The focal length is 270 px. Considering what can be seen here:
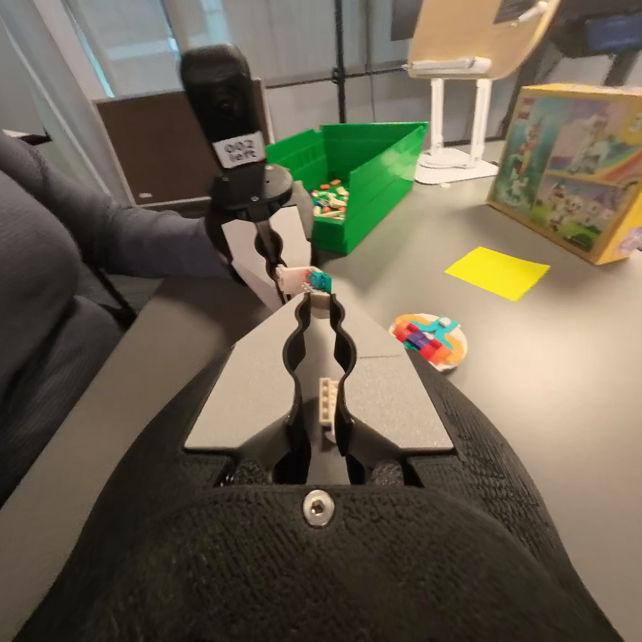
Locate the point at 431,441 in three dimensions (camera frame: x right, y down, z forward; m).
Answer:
(0.027, 0.029, 0.065)

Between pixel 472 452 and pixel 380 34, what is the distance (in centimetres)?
312.7

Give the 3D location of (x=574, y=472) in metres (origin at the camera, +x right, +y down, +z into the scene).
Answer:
(0.150, 0.090, 0.160)

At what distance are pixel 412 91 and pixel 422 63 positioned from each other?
8.039ft

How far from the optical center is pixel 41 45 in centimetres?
208.6

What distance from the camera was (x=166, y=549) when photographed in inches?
1.77

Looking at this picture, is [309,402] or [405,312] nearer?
[309,402]

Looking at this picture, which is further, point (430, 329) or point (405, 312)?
point (405, 312)

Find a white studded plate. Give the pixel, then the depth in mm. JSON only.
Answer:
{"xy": [328, 399], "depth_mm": 195}

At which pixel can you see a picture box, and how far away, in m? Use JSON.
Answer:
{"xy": [569, 174], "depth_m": 0.299}

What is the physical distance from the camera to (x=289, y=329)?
0.105 m

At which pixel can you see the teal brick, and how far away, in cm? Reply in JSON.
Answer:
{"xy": [318, 279], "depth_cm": 15.6}

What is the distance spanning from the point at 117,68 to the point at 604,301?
11.813 ft

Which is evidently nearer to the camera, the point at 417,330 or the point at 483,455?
the point at 483,455

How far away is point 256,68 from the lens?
227.2cm

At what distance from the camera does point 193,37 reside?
2.174 meters

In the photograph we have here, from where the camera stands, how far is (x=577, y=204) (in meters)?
0.299

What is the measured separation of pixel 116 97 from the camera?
2278mm

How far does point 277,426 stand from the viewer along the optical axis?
6.9cm

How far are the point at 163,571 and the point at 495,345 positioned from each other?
0.259 metres
